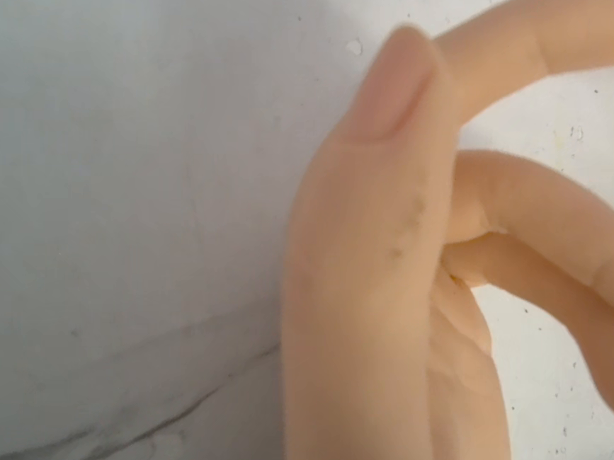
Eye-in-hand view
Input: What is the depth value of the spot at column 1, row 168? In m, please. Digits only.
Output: 0.089
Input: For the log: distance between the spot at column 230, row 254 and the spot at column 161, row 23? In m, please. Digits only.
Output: 0.044
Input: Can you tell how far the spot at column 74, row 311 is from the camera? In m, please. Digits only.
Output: 0.093
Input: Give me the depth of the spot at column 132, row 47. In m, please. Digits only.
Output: 0.099
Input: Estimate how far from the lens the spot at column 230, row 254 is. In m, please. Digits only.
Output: 0.107
